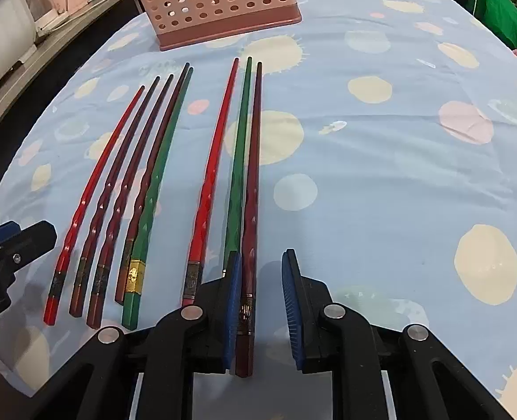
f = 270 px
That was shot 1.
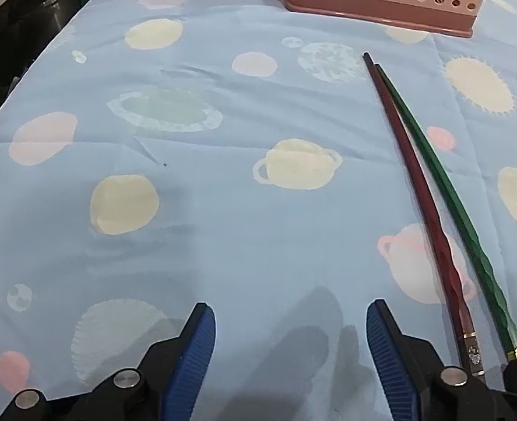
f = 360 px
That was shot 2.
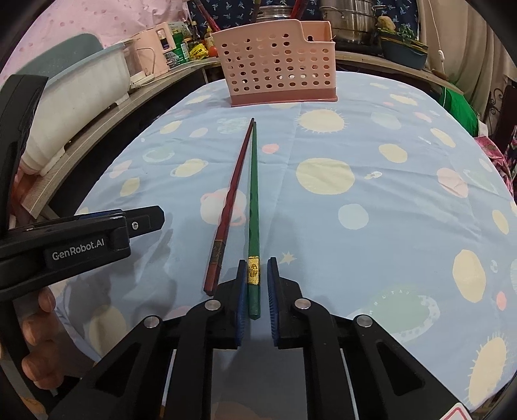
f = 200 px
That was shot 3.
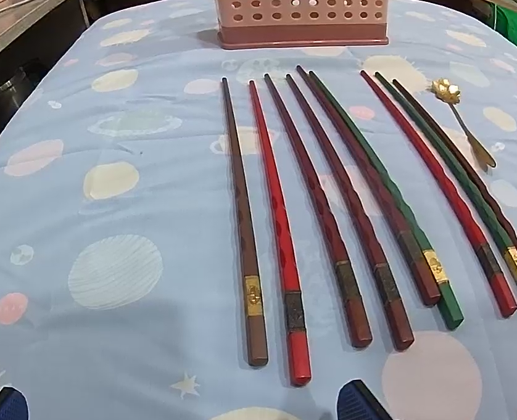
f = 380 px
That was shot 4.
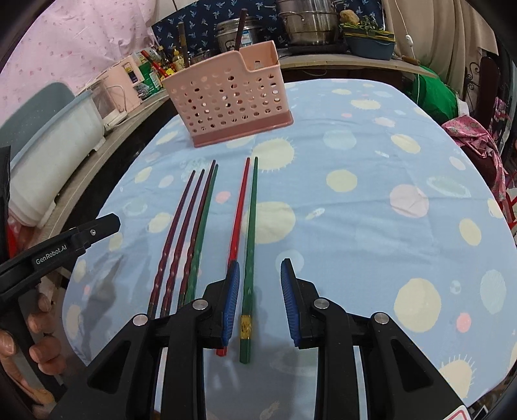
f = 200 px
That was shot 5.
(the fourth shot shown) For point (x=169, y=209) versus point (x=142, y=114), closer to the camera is point (x=169, y=209).
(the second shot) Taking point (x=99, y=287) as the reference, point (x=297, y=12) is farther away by 13 cm.
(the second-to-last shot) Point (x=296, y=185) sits 21 cm from the camera.
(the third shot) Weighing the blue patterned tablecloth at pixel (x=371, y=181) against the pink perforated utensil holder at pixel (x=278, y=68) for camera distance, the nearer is the blue patterned tablecloth.
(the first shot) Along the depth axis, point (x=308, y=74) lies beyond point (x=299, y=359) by 14 cm.
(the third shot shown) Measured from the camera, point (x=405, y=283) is 10 cm away.
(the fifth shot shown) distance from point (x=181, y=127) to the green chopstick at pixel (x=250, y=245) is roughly 41 cm
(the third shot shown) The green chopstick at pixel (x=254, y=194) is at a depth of 17 cm.
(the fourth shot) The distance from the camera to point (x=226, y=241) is 18 cm.
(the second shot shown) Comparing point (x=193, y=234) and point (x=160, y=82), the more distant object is point (x=160, y=82).
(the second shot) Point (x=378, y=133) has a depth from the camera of 19 cm.
